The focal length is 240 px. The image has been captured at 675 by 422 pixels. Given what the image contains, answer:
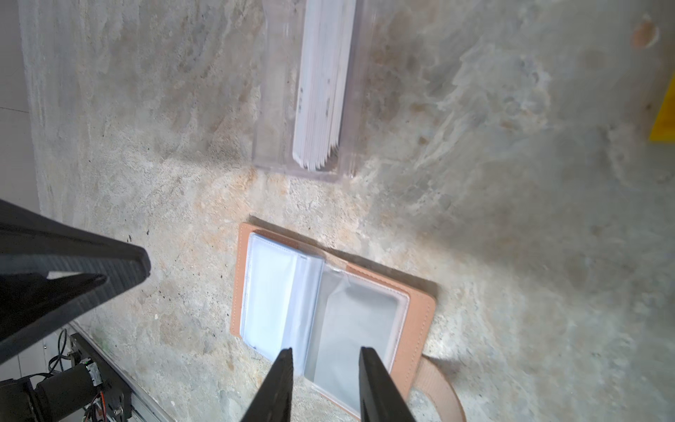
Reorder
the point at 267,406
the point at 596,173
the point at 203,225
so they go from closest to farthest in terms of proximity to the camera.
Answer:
the point at 267,406
the point at 596,173
the point at 203,225

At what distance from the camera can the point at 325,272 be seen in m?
0.172

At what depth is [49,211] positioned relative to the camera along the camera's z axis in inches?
18.03

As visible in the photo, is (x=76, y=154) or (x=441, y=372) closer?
(x=441, y=372)

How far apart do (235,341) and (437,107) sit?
0.827ft

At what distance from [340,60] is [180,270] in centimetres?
27.2

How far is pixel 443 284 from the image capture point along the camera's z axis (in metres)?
0.141

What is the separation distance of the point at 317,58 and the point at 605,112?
0.409 ft

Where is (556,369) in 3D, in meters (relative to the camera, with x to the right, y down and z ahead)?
(0.118, 0.067, 0.120)

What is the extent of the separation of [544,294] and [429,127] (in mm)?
100

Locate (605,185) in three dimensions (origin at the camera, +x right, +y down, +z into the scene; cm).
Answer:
(12.4, -1.8, 10.4)

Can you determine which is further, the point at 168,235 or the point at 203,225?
the point at 168,235

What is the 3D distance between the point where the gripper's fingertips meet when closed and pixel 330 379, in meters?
0.111

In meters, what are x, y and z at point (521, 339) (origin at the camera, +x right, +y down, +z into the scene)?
(0.104, 0.056, 0.125)

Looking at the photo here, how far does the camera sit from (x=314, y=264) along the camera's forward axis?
176 mm

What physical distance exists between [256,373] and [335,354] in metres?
0.099

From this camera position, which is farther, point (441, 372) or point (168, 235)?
point (168, 235)

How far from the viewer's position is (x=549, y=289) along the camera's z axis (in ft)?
0.386

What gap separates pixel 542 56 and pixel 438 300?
124mm

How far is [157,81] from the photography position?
24.8 cm

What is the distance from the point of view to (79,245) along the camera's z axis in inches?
4.09

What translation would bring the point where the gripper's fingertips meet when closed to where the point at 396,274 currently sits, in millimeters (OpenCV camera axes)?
(47, -22, 60)

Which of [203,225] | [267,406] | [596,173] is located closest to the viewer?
[267,406]

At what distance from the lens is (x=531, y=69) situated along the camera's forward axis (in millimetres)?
111

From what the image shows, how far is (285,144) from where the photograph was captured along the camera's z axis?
0.182 metres

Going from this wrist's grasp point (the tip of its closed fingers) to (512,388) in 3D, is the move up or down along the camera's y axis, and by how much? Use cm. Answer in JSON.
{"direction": "down", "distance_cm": 3.3}

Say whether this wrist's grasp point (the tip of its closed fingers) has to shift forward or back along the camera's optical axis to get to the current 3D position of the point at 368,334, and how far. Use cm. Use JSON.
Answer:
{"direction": "forward", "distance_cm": 6.7}
